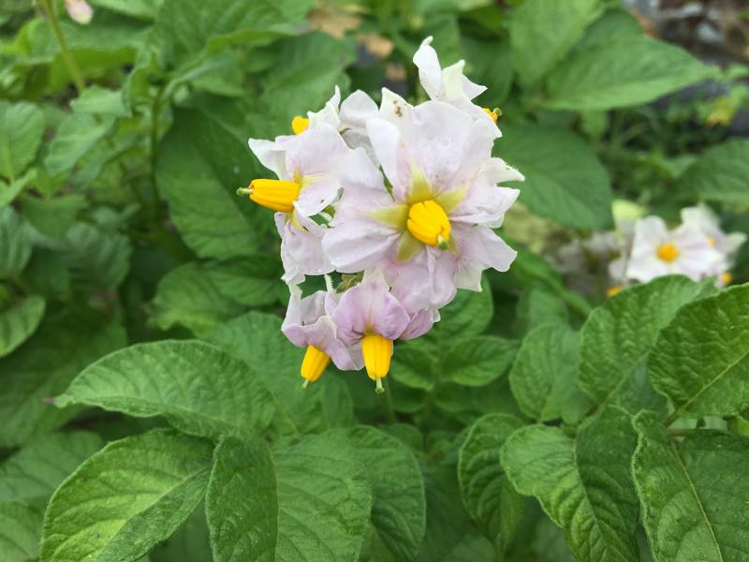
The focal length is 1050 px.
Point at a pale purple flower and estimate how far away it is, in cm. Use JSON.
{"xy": [417, 179], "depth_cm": 16.8}
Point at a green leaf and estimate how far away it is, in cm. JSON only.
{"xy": [178, 387], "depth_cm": 20.3}
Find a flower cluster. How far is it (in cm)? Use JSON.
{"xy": [384, 214], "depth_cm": 16.8}
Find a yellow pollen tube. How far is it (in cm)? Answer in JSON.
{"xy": [272, 194], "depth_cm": 17.5}
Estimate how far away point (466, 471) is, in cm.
20.0
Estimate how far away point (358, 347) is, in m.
0.180
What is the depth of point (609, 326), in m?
0.214
